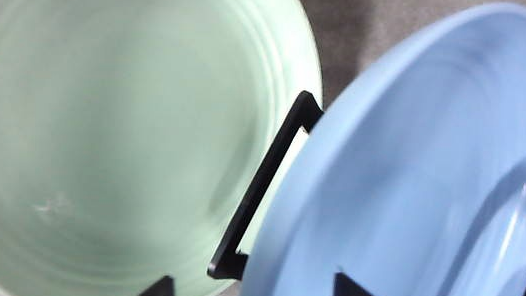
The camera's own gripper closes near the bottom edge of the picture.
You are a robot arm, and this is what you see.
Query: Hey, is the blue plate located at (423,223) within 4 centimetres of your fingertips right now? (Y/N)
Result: N.
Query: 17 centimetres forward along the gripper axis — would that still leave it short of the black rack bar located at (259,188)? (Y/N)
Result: N.
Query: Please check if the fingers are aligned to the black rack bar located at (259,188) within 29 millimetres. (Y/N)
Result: Y.
